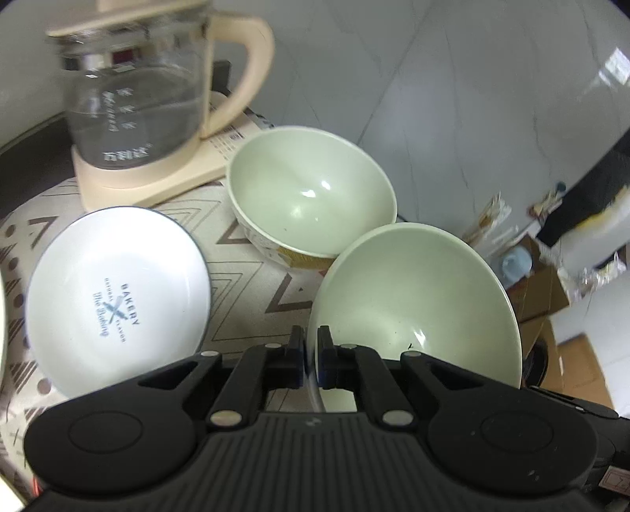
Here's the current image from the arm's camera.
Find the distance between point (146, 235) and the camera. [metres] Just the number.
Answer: 0.230
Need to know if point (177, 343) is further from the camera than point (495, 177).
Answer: no
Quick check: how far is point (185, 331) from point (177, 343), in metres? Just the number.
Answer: 0.013
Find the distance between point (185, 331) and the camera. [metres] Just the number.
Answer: 0.218
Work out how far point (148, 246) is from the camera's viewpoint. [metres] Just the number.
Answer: 0.232
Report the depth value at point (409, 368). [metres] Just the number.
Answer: 0.086
